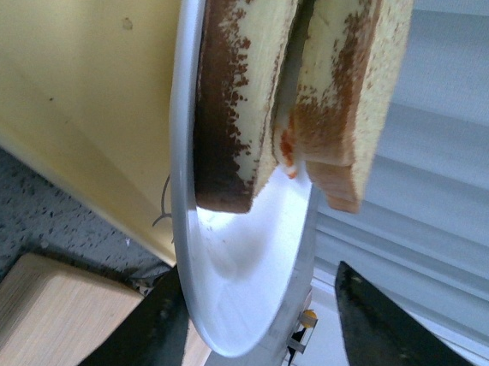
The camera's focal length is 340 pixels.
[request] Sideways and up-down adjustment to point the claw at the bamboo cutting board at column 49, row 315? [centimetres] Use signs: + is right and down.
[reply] [-6.9, 1.9]
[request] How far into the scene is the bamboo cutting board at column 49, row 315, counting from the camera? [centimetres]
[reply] 11.4
